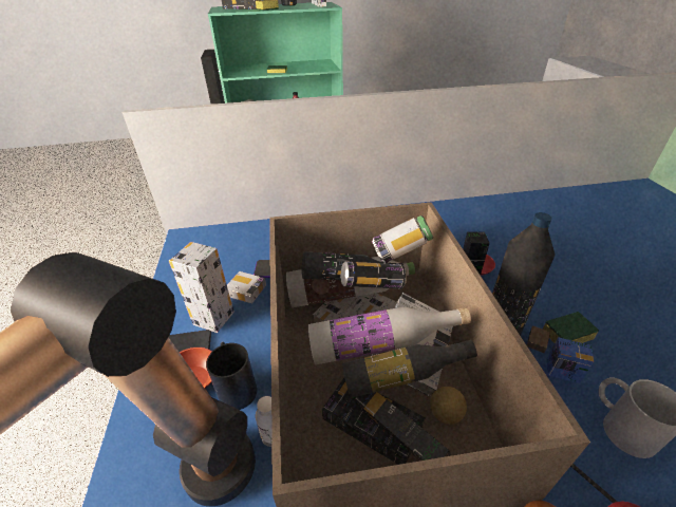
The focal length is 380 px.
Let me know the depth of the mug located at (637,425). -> 64.2 cm.
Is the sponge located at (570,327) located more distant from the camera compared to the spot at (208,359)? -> Yes.
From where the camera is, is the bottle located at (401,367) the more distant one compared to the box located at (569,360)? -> No.
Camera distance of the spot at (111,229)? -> 246.3 cm.
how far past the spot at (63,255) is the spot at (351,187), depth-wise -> 91.3 cm.
